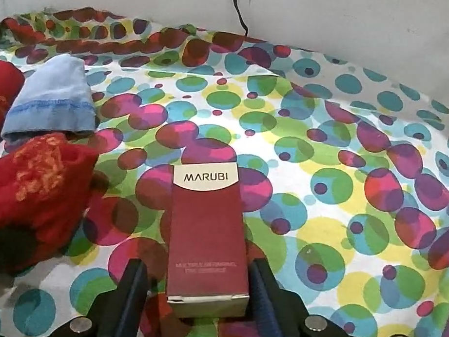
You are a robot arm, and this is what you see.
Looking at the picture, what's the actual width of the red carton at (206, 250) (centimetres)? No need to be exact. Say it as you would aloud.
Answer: Three centimetres.
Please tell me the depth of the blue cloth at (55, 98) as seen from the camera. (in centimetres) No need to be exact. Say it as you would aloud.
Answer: Eighteen centimetres.
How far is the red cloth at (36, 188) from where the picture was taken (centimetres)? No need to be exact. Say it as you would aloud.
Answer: Eleven centimetres.
